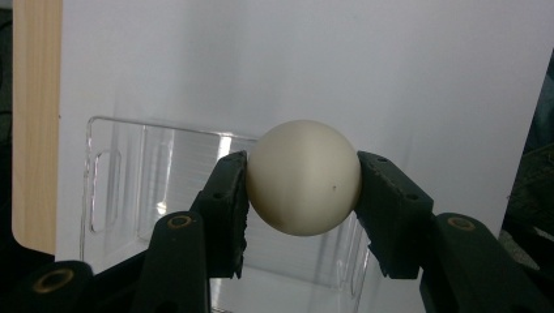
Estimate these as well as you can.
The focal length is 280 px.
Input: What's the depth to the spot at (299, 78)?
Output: 289 mm
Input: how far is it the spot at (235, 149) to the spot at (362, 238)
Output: 166 mm
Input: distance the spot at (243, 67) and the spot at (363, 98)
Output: 128 mm
